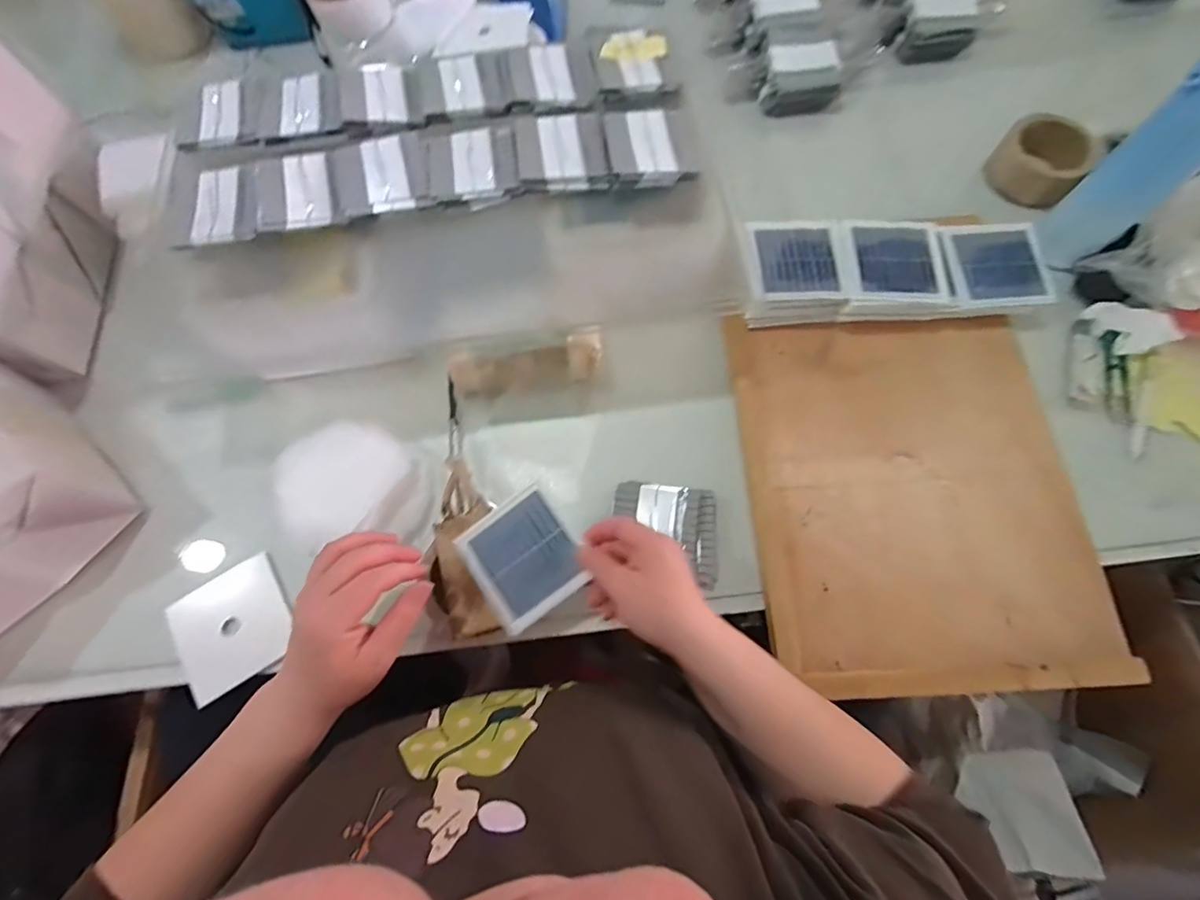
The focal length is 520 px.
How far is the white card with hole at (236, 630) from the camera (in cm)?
47.7
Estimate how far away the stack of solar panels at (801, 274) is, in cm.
54.1
